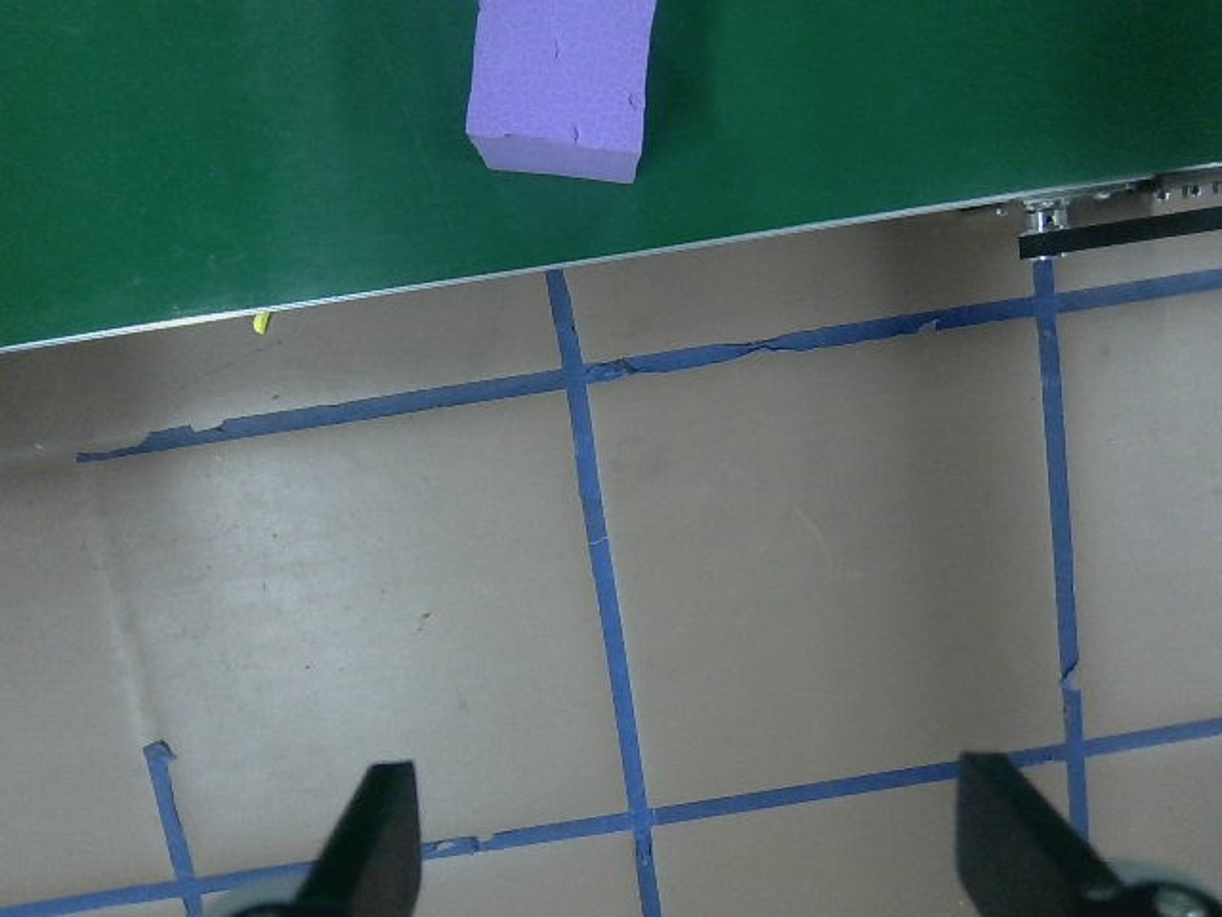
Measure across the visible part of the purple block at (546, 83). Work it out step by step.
Actual size ≈ 6.2 cm
Edges: (471, 77), (646, 92)
Size in the image = √((646 − 471)² + (92 − 77)²) = 176 px
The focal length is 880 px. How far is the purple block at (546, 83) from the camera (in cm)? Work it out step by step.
Distance = focal length × actual size ÷ size in the image = 880 × 6.2 ÷ 176 = 31.0 cm
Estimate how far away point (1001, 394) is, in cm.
45.0
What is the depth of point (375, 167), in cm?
34.8
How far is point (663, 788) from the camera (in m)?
0.476
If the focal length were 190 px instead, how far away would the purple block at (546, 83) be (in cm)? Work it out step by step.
Distance = focal length × actual size ÷ size in the image = 190 × 6.2 ÷ 176 = 6.7 cm
